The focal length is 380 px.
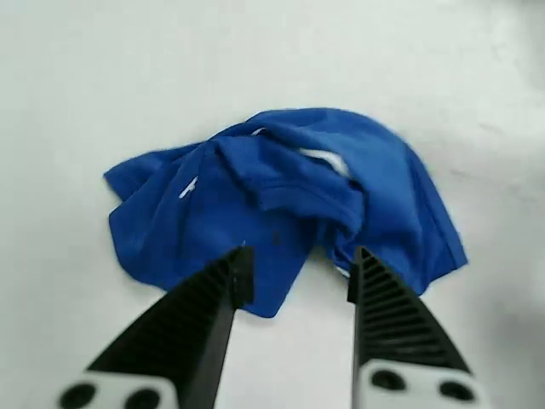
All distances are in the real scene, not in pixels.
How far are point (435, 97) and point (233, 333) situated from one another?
22.8 centimetres

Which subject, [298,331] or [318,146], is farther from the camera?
[298,331]

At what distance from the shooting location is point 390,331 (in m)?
0.09

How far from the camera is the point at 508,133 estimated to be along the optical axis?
0.27 meters

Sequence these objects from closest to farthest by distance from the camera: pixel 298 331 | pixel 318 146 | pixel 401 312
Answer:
pixel 401 312 → pixel 318 146 → pixel 298 331

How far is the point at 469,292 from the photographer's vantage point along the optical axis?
271mm

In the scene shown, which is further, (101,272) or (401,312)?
(101,272)

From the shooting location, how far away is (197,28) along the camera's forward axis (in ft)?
0.98

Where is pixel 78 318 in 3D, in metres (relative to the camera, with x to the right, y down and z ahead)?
(-0.156, 0.092, 0.313)

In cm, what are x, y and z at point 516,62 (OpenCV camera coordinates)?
(16.9, -9.8, 26.6)

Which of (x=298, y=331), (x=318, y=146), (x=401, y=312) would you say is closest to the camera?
(x=401, y=312)

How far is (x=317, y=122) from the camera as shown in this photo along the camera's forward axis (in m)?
0.26

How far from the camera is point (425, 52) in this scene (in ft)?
0.90

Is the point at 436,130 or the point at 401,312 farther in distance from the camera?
the point at 436,130

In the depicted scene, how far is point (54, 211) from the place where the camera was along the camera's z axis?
31.5 centimetres

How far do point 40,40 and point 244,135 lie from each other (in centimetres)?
20.1

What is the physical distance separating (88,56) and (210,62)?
10.1 cm

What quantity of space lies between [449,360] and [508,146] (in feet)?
0.77

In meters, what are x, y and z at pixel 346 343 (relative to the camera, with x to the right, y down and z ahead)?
(0.055, 0.103, 0.284)

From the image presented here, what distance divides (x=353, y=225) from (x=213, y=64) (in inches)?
6.51

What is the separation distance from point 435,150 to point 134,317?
0.26 metres

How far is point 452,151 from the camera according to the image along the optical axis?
0.892 feet

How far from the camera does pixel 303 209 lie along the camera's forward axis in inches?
9.54
